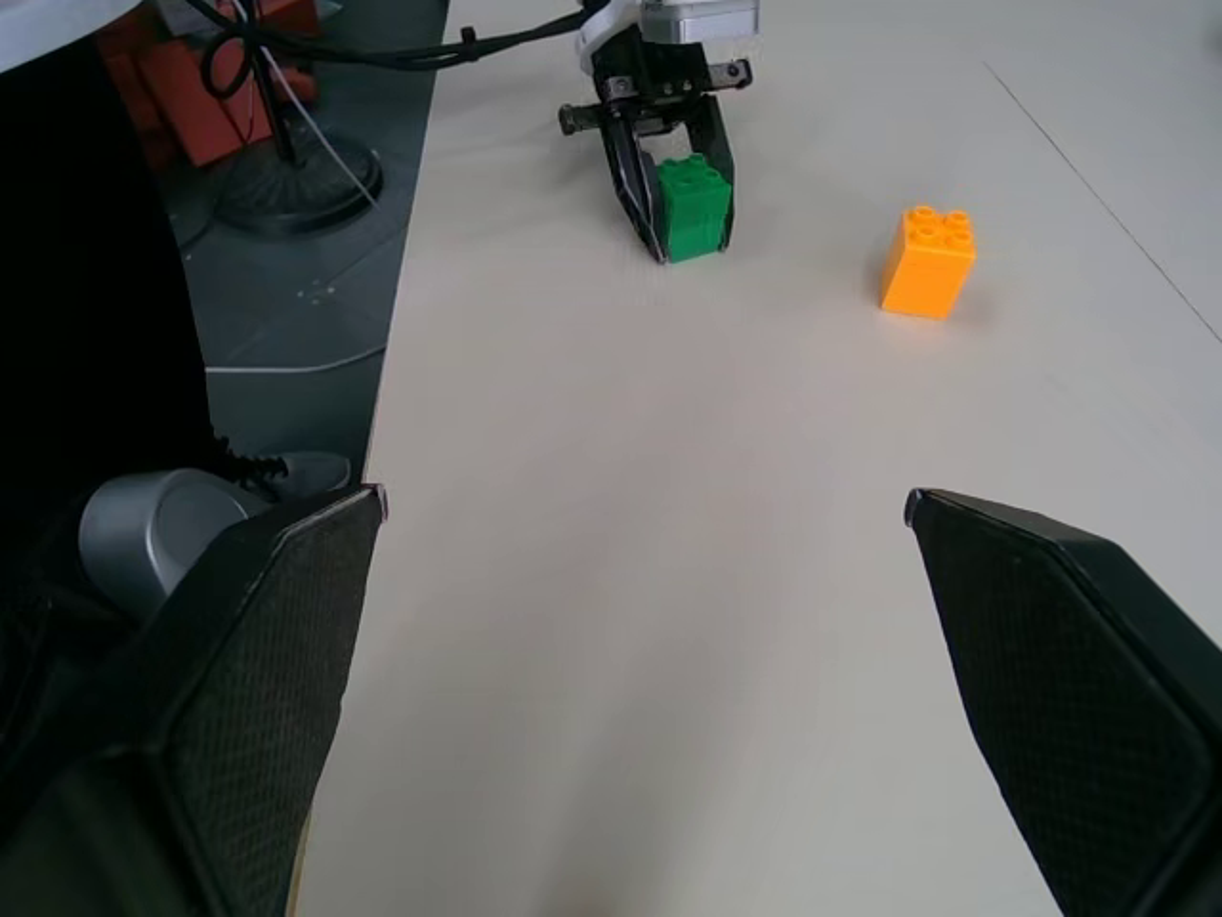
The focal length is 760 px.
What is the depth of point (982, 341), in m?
0.340
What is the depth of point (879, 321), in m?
0.348
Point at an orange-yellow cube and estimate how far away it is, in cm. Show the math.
Location: (930, 258)
Edge pixels: (919, 316), (939, 215)
Size in pixels = sqrt((939 - 919)^2 + (316 - 215)^2) = 103 px
Real size ≈ 4.5 cm
Depth = focal length * real size / size in pixels = 760 * 4.5 / 103 = 33.2 cm
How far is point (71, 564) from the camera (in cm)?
36.2
